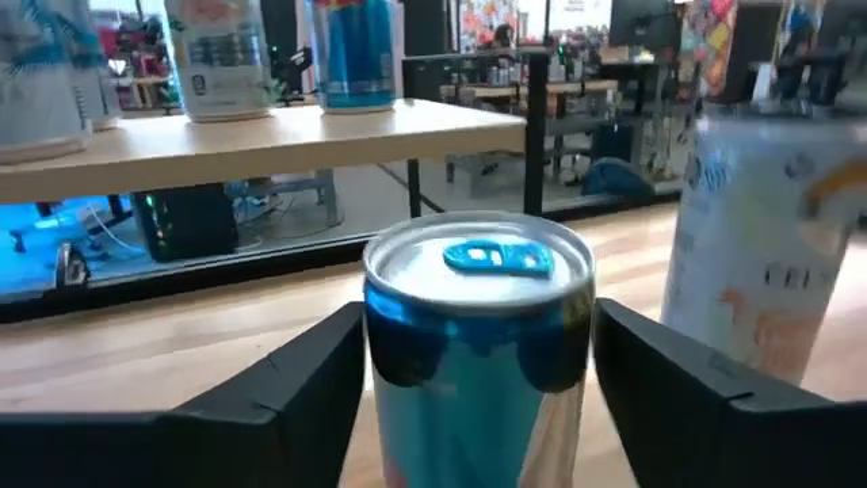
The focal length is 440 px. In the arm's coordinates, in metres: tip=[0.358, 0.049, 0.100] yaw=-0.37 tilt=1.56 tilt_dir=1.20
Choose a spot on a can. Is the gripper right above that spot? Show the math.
Can: at (477, 339)
Spot straight below the gripper: (476, 324)
Error right in the picture: about -0.003 m
Error up in the picture: about -0.027 m
Picture right, in the arm's axes = (cos(yaw), sin(yaw)) = (cos(-0.37), sin(-0.37)) = (0.932, -0.362)
Picture up, in the arm's axes = (-sin(yaw), cos(yaw)) = (0.362, 0.932)
Move = error right * picture right + error up * picture up = -0.003 * (0.932, -0.362) + (-0.027) * (0.362, 0.932) = (-0.013, -0.024) m
New position = tip + move = (0.358, 0.049) + (-0.013, -0.024) = (0.345, 0.025) m
Length of the move = sqrt((-0.013)^2 + (-0.024)^2) = 0.027 m
Lined up (within 0.02 m)? 0.027 >= 0.02, so no
